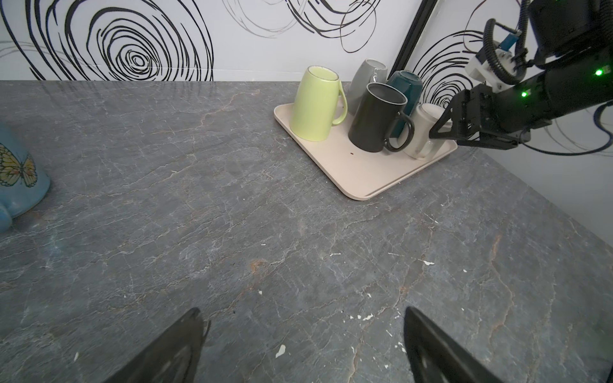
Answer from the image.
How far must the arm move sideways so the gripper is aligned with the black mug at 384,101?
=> It comes to 5.4 in to the right.
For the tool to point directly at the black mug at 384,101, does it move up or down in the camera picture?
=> Needs to go up.
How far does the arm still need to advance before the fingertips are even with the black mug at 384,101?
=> 13.2 in forward.
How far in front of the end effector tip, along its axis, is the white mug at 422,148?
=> Still 14.0 in.
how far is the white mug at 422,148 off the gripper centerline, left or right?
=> About 9.2 in to the right.
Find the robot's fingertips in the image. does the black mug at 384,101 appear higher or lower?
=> In the image, the black mug at 384,101 appears higher than the robot's fingertips.
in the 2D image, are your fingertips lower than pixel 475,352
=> No.
